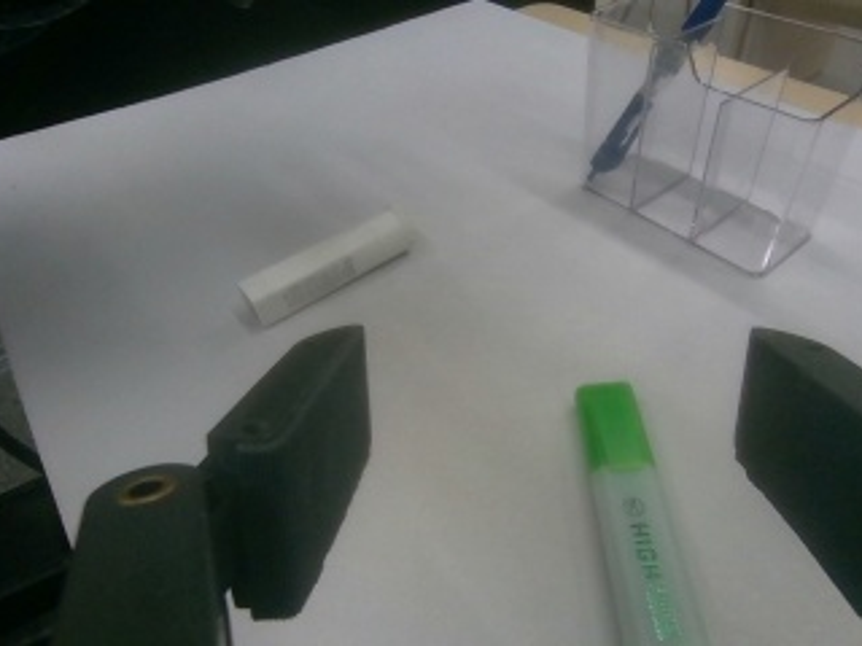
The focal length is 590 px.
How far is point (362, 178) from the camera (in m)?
0.38
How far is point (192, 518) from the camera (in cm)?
6.0
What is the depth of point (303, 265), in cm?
28.7
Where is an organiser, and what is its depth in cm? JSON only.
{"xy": [728, 100], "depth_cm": 25.9}
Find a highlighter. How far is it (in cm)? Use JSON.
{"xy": [653, 596], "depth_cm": 17.8}
